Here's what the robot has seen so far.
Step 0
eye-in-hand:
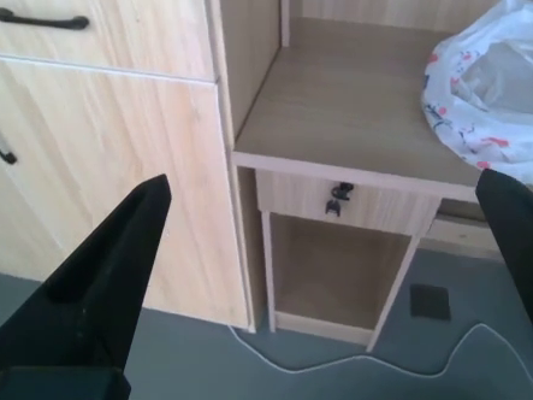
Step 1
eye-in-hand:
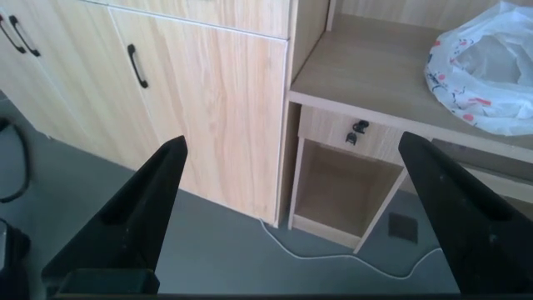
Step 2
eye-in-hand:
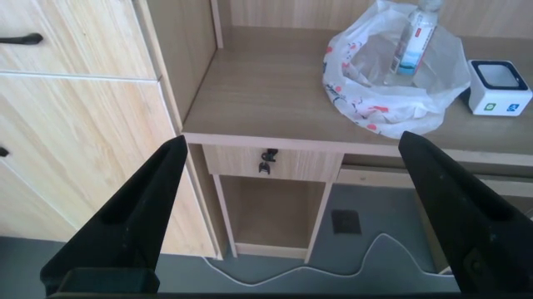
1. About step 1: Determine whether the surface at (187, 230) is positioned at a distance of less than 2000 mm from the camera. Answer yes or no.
Yes
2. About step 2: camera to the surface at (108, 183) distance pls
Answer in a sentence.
The z-distance from the camera to the surface at (108, 183) is 668 mm.
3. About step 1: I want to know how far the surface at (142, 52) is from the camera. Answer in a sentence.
The range from the camera to the surface at (142, 52) is 686 mm.
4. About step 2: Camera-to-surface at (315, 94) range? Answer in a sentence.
The picture puts the surface at (315, 94) at a depth of 597 mm.
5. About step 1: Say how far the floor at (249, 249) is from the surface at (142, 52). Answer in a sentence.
As the crow flies, the floor at (249, 249) to the surface at (142, 52) is 766 mm.
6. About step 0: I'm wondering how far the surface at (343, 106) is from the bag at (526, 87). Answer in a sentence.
The bag at (526, 87) and the surface at (343, 106) are 326 mm apart.
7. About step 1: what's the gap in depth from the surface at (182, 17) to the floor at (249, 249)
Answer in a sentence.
The offset in depth of the floor at (249, 249) relative to the surface at (182, 17) is 484 mm.
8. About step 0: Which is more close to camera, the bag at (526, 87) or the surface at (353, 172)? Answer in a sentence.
Checking the bag at (526, 87) against the surface at (353, 172), the one with less depth is the surface at (353, 172).
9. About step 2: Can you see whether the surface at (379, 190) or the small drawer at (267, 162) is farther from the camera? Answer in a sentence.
Depth comparison of the surface at (379, 190) and the small drawer at (267, 162): the farther is the surface at (379, 190).
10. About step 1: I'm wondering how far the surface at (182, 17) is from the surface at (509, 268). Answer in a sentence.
The surface at (509, 268) and the surface at (182, 17) are 650 mm apart.
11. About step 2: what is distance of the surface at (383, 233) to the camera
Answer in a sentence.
The surface at (383, 233) lies at roughly 1085 mm from the camera.
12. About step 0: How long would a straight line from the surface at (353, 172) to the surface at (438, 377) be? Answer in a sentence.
From the surface at (353, 172) to the surface at (438, 377) it is 738 mm.
